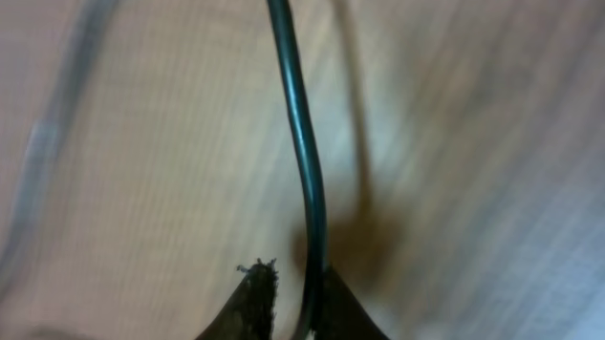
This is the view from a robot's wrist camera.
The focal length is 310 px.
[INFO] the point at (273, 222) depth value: 12 centimetres
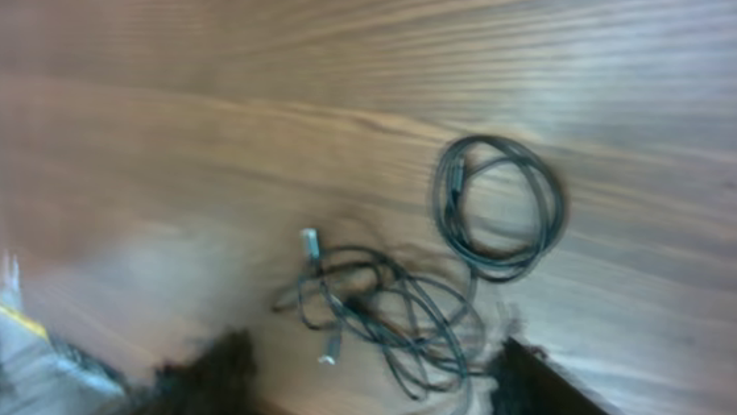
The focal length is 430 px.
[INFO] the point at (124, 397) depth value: 67 centimetres
